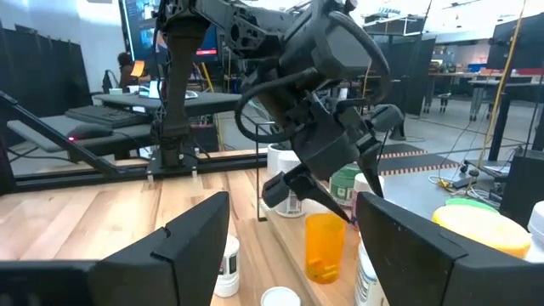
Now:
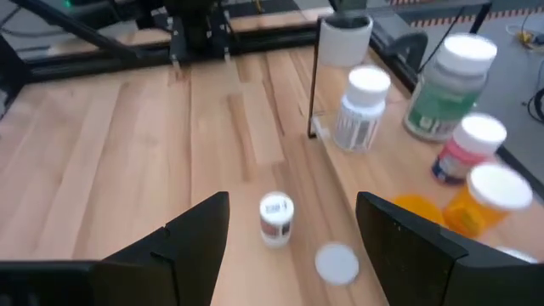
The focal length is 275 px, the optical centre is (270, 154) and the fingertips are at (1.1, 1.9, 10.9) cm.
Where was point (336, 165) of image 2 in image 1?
[280, 231]
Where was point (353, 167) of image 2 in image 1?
[293, 229]
